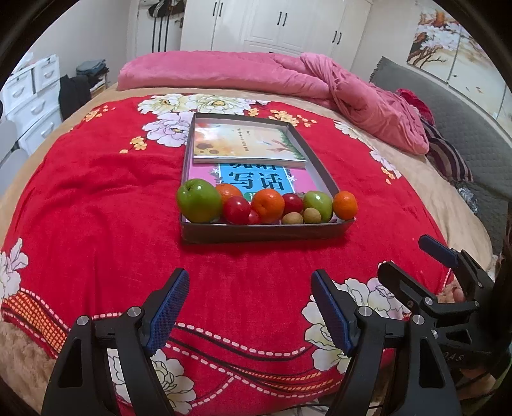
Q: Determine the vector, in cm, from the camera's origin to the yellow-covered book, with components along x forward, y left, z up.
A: [34.5, 0.9, 13.5]
